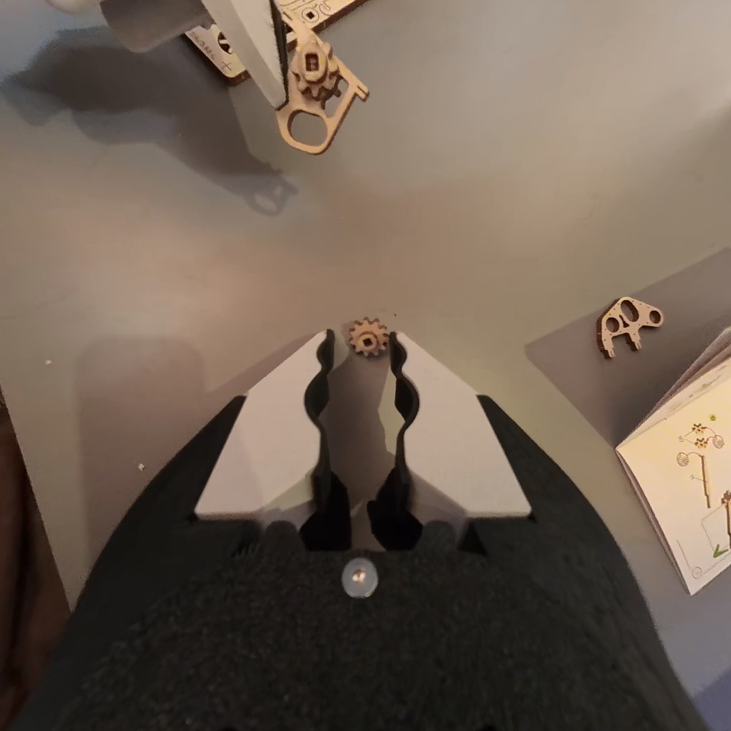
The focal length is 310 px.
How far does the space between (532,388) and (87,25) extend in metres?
0.295

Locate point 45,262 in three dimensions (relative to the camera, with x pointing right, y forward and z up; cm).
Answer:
(-14.5, 13.9, 4.6)

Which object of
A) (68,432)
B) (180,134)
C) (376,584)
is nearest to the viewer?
(376,584)

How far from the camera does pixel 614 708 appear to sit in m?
0.038

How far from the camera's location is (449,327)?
167mm

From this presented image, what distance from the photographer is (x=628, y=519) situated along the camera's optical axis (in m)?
0.169

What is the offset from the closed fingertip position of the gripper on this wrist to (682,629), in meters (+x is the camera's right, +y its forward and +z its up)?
(0.173, 0.014, -0.158)

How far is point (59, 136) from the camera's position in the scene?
146mm

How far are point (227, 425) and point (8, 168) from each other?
6.89 inches

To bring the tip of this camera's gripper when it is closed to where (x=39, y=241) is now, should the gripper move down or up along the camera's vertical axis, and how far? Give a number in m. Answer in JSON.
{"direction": "up", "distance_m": 0.041}

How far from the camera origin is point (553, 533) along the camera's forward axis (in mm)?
59

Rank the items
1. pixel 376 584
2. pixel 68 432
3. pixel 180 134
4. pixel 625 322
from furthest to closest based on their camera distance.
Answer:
1. pixel 625 322
2. pixel 180 134
3. pixel 68 432
4. pixel 376 584

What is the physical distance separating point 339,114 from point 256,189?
72mm

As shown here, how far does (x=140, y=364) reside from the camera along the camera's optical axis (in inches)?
5.54

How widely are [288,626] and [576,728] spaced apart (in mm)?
37

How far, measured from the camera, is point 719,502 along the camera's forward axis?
0.176m

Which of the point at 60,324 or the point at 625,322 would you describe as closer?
the point at 60,324

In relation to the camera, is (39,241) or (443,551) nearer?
(443,551)

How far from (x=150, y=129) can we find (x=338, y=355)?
0.146 metres

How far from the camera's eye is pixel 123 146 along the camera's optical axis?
0.150m

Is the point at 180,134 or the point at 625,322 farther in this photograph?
the point at 625,322

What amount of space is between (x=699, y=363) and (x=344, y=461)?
6.47 inches

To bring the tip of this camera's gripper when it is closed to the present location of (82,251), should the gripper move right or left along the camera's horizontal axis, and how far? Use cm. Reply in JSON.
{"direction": "left", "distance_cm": 13.0}

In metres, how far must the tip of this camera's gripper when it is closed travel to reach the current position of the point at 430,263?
0.057

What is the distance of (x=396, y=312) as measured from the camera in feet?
0.533

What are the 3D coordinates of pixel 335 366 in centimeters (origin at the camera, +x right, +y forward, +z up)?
(-1.5, 15.5, 0.0)

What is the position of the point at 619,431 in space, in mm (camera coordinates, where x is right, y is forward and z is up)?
(145, 175, -37)
